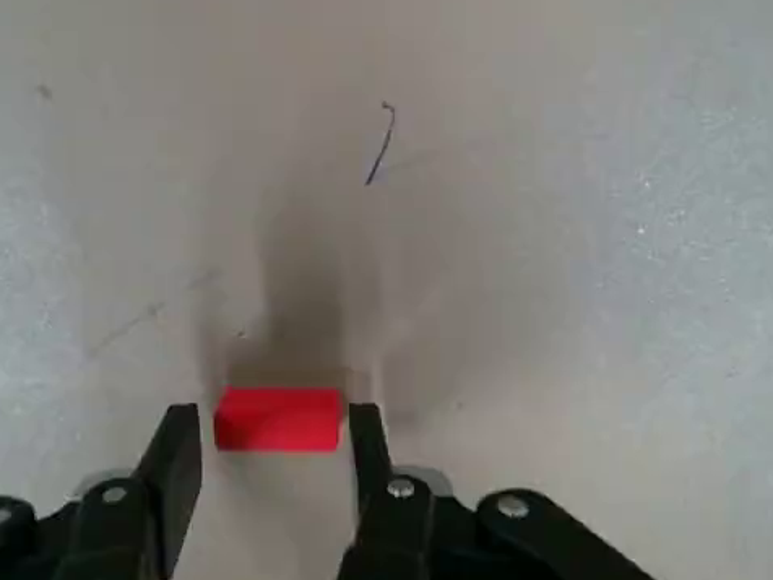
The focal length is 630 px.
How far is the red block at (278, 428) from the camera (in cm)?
15.5
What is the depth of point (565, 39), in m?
0.143
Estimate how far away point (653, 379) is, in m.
0.158
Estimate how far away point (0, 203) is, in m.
0.162
